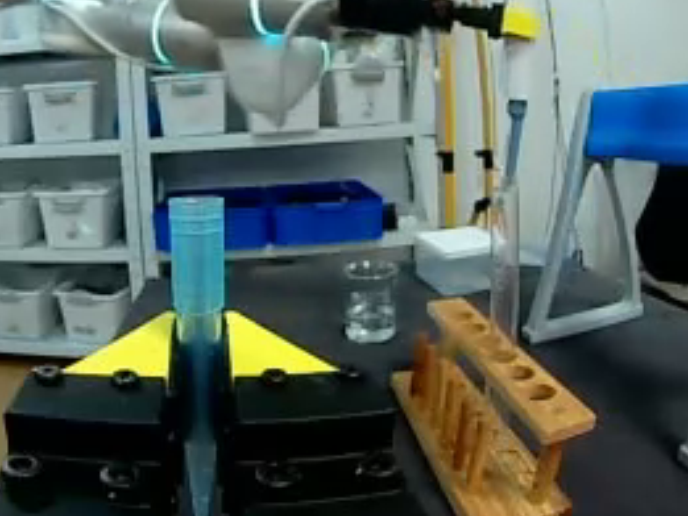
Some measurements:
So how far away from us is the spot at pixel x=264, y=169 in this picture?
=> Maybe 2.55 meters.
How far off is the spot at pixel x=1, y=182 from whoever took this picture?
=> The camera is 2.27 meters from the spot at pixel x=1, y=182.
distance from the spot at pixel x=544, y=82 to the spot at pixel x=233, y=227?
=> They're about 1.78 meters apart.
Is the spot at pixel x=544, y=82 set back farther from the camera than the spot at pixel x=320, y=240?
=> Yes
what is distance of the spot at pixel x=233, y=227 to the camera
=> 2.01 meters or so.
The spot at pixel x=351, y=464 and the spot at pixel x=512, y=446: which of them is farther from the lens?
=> I think the spot at pixel x=512, y=446.
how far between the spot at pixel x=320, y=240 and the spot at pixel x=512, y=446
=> ~1.70 meters
